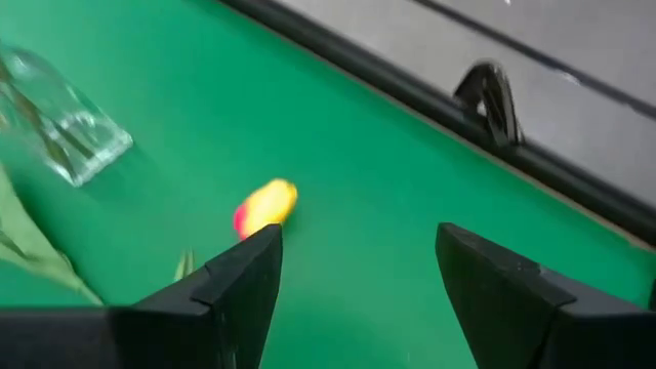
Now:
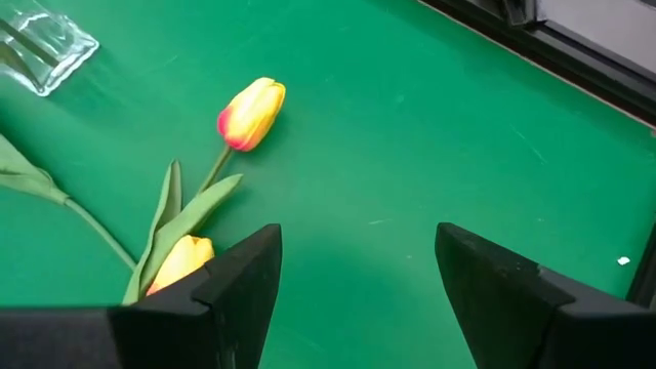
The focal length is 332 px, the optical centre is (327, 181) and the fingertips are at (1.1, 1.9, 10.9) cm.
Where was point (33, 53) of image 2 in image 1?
[75, 148]
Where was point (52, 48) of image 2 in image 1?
[92, 144]
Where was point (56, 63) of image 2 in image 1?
[94, 157]
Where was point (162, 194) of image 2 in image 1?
[175, 277]
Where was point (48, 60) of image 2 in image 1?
[87, 155]
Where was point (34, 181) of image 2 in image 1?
[54, 267]
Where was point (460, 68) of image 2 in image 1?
[454, 174]
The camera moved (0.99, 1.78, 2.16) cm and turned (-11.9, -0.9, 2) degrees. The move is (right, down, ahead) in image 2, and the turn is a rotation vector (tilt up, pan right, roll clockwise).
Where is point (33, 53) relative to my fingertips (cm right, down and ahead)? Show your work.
Match in image 1: (75, 148)
Lens distortion: small
With the camera's turn undone = (75, 148) rotated by (11.9, 0.9, -2) degrees = (71, 86)
Parallax in x = 71 - 33 = 38 px
Pixels from centre = 71 - 327 = -256 px
Depth = (focal length * move right - pixels from centre * move ahead) / parallax = (332 * 0.99 - (-256) * 2.16) / 38 = (328.68 - (-552.96)) / 38 = 881.64 / 38 = 23.2 cm
Right of the camera: about -20.8 cm
Down from the camera: about -9.0 cm
From the fingertips = (right, down, depth) - fingertips = (-20.8, -9.0, 23.2) - (1.1, 1.9, 10.9) = (-21.9, -10.9, 12.3) cm
Between the fingers? no
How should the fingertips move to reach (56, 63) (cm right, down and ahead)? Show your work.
Match in image 1: (94, 157)
Lens distortion: small
With the camera's turn undone = (94, 157) rotated by (11.9, 0.9, -2) degrees = (92, 95)
Parallax in x = 92 - 56 = 36 px
Pixels from centre = 92 - 327 = -235 px
Depth = (focal length * move right - pixels from centre * move ahead) / parallax = (332 * 0.99 - (-235) * 2.16) / 36 = (328.68 - (-507.6)) / 36 = 836.28 / 36 = 23.2 cm
Right of the camera: about -19.2 cm
Down from the camera: about -8.4 cm
From the fingertips = (right, down, depth) - fingertips = (-19.2, -8.4, 23.2) - (1.1, 1.9, 10.9) = (-20.3, -10.3, 12.3) cm
Between the fingers? no
